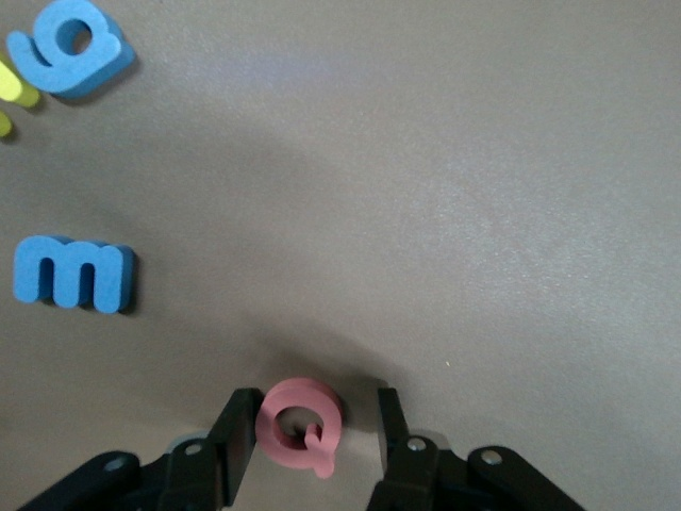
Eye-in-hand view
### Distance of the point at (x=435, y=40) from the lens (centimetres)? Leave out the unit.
14.1

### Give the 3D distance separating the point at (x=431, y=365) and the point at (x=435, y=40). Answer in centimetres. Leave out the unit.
11.7

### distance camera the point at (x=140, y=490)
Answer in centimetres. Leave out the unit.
10.4

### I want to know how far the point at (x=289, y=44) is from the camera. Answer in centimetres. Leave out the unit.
14.0

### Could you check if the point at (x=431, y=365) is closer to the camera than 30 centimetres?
yep

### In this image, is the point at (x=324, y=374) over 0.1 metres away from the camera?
yep

